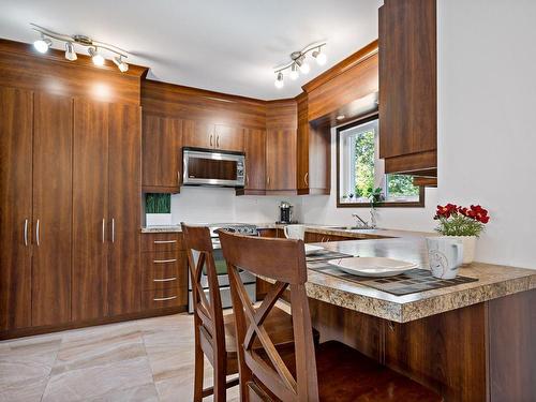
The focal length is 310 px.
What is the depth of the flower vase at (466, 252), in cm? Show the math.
Opposite edges: (464, 236), (464, 264)
Actual span ≈ 9.7 cm
Span in pixels = 264 − 236 = 28 px
Depth = focal length × actual span / span in pixels = 310 × 9.7 / 28 = 107.4 cm
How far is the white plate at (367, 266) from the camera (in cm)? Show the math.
Opposite edges: (331, 265), (416, 265)
Actual span ≈ 26.2 cm
Span in pixels = 416 − 331 = 85 px
Depth = focal length × actual span / span in pixels = 310 × 26.2 / 85 = 95.6 cm
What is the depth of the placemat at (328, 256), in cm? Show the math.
Opposite edges: (306, 261), (348, 254)
Actual span ≈ 17.4 cm
Span in pixels = √((348 − 306)² + (261 − 254)²) = 43 px
Depth = focal length × actual span / span in pixels = 310 × 17.4 / 43 = 125.4 cm
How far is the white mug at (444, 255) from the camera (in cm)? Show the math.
Opposite edges: (444, 236), (444, 279)
Actual span ≈ 12.0 cm
Span in pixels = 279 − 236 = 43 px
Depth = focal length × actual span / span in pixels = 310 × 12.0 / 43 = 86.5 cm
